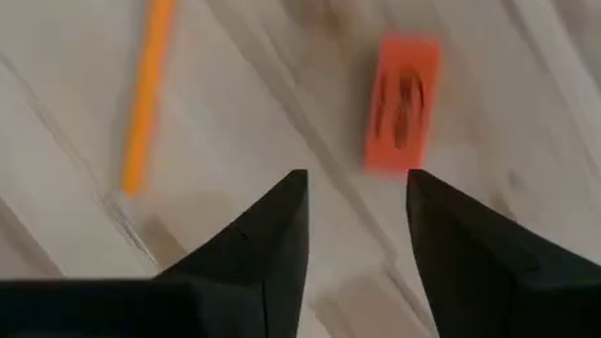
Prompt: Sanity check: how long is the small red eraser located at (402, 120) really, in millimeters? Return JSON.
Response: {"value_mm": 47}

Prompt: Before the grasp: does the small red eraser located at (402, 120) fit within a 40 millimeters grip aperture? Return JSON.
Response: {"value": true}

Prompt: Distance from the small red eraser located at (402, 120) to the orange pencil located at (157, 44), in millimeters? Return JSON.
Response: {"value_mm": 88}

